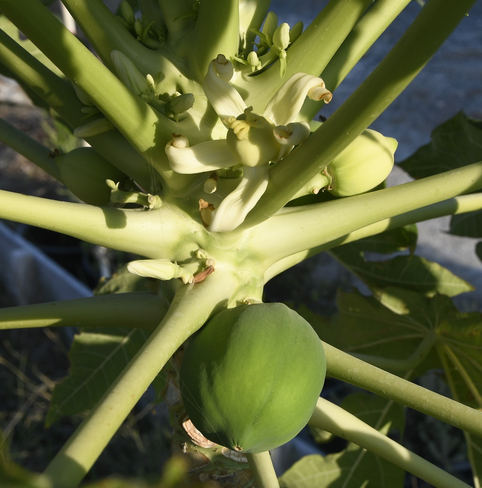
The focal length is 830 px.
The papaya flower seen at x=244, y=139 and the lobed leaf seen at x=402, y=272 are 35.4 cm apart.
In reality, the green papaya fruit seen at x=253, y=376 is 10.0 cm wide.
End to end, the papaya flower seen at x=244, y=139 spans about 11.7 cm.
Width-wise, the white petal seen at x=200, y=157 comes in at 2.0 cm.
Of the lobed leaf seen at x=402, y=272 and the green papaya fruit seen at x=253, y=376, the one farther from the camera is the lobed leaf.
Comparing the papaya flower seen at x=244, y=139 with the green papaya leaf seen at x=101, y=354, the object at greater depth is the green papaya leaf.
